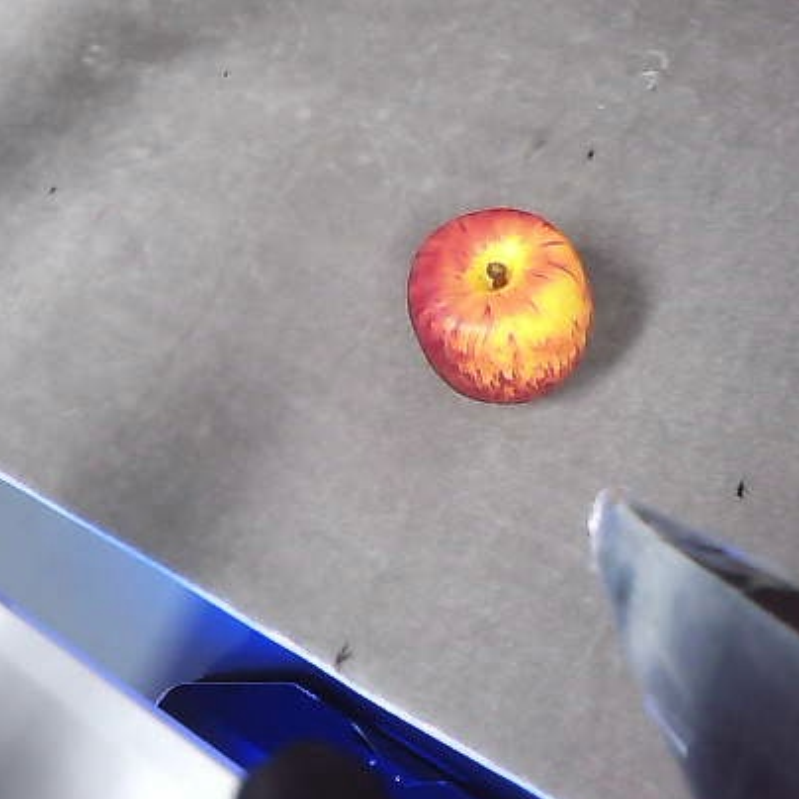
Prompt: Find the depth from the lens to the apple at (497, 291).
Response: Around 33.1 centimetres.

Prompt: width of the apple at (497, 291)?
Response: Somewhere near 6.5 centimetres.

